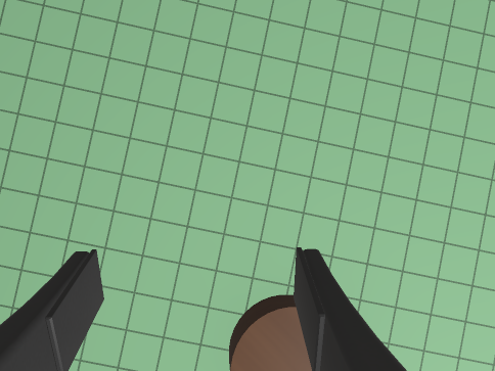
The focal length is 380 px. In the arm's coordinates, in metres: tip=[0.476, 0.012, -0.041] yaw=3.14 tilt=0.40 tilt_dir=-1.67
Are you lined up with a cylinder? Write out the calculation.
Cylinder: at (271, 351)
Where the gripper would land: (203, 252)
Offset right in the image ~ 0.026 m
Offset up in the image ~ -0.035 m
Image right, in the arm's axes = (cos(yaw), sin(yaw)) = (cos(3.14), sin(3.14)) = (-1.000, 0.002)
Image up, in the arm's axes = (-sin(yaw), cos(yaw)) = (-0.002, -1.000)
Move = offset right * image right + offset up * image up = 0.026 * (-1.000, 0.002) + (-0.035) * (-0.002, -1.000) = (-0.026, 0.035) m
New position = tip + move = (0.476, 0.012) + (-0.026, 0.035) = (0.450, 0.047) m
Length of the move = sqrt((-0.026)**2 + 0.035**2) = 0.044 m
Lined up (within 0.02 m)? 0.044 >= 0.02, so no
